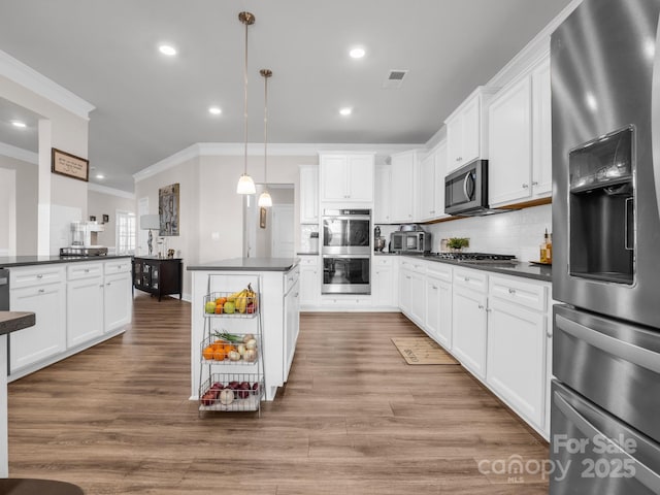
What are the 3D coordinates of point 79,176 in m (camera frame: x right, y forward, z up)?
(-3.17, 4.11, 0.90)

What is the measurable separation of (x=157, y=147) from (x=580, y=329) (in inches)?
262

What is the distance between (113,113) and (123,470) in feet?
14.8

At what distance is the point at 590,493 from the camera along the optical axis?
978 millimetres

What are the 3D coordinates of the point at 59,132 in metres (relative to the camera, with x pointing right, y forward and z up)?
(-3.17, 3.80, 1.35)

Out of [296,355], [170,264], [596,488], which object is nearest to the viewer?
[596,488]

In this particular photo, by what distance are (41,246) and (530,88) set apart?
16.7 ft

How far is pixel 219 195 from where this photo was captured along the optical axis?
5.81 m

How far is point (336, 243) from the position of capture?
4973 millimetres

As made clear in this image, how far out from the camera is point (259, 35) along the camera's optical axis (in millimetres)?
2756

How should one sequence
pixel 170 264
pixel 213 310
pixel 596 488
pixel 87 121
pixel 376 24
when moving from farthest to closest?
pixel 170 264 → pixel 87 121 → pixel 376 24 → pixel 213 310 → pixel 596 488

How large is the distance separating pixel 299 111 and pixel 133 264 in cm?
483

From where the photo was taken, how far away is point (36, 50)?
299 cm

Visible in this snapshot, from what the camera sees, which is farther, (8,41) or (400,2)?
(8,41)

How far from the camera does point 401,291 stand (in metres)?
4.88

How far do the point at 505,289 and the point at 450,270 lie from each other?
0.94m

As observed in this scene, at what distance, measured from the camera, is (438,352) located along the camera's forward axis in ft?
10.6

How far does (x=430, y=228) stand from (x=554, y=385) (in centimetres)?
433

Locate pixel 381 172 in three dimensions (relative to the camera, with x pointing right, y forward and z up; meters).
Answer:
(0.86, 5.44, 1.25)

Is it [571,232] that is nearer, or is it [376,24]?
[571,232]

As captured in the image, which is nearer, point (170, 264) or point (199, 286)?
point (199, 286)

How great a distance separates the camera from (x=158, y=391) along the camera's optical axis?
235cm

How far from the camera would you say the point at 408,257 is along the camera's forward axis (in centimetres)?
447
